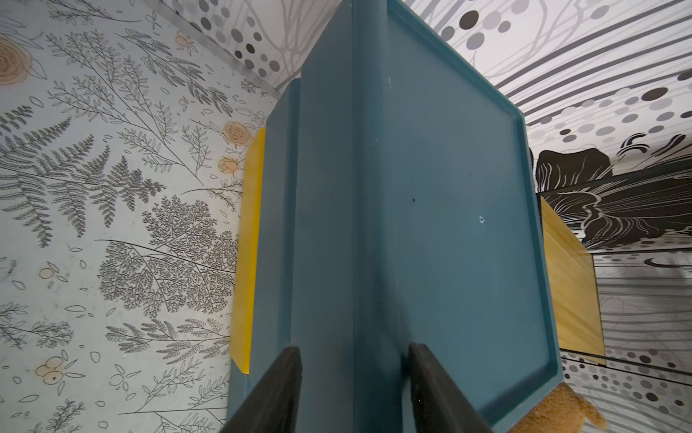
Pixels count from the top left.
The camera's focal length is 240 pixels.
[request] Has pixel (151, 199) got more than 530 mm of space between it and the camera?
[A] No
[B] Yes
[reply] [A]
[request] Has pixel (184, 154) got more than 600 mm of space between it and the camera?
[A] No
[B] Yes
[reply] [A]
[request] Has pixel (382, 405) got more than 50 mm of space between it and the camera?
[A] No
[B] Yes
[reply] [B]
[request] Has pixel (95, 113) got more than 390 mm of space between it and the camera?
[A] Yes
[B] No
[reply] [B]
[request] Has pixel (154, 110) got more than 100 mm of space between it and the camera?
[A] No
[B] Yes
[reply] [B]
